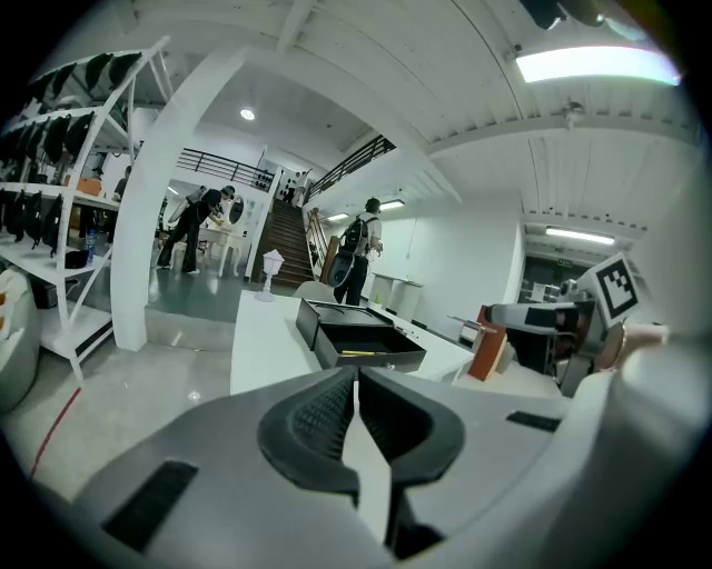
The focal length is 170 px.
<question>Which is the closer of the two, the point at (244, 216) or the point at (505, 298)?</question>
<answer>the point at (505, 298)</answer>
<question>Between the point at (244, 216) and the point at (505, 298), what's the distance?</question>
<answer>4.71m</answer>
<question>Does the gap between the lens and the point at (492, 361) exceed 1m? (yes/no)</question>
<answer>yes</answer>
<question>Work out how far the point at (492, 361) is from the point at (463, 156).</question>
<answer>2.90m</answer>
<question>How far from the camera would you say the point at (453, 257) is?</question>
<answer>2.66m</answer>
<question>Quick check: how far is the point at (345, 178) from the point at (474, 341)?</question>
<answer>4.14m</answer>
